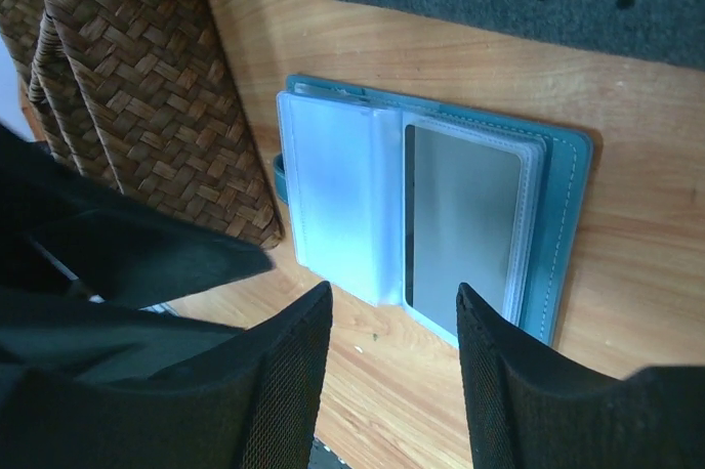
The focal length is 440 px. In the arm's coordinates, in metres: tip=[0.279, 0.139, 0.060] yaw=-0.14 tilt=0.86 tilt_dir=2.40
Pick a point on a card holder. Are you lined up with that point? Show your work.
Card holder: at (434, 186)
Where the gripper would land, going straight down: (457, 257)
Error right in the picture ≈ -0.011 m
Error up in the picture ≈ 0.026 m
Picture right, in the arm's axes = (cos(yaw), sin(yaw)) = (cos(-0.14), sin(-0.14)) = (0.990, -0.140)
Picture up, in the arm's axes = (-sin(yaw), cos(yaw)) = (0.140, 0.990)
Move = error right × picture right + error up × picture up = -0.011 × (0.990, -0.140) + 0.026 × (0.140, 0.990) = (-0.007, 0.027) m
New position = tip + move = (0.279, 0.139) + (-0.007, 0.027) = (0.272, 0.166) m
Length of the move = √((-0.007)² + 0.027²) = 0.028 m
Lined up (within 0.02 m)? 0.028 ≥ 0.02, so no
